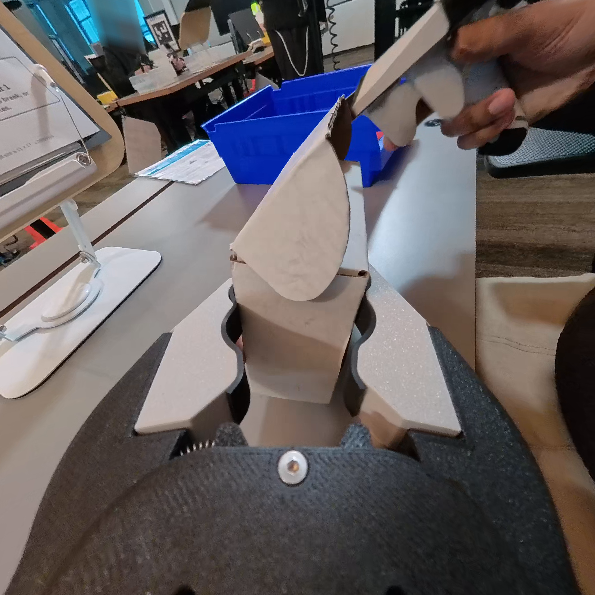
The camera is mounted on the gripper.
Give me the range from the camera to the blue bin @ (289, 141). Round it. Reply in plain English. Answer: The blue bin @ (289, 141) sits about 14 inches away.
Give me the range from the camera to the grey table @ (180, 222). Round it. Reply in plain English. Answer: The grey table @ (180, 222) sits about 17 inches away.
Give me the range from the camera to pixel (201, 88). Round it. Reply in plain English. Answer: Pixel (201, 88) sits about 86 inches away.
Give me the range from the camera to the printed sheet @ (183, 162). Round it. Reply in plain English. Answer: The printed sheet @ (183, 162) sits about 25 inches away.
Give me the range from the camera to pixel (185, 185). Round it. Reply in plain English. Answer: Pixel (185, 185) sits about 21 inches away.
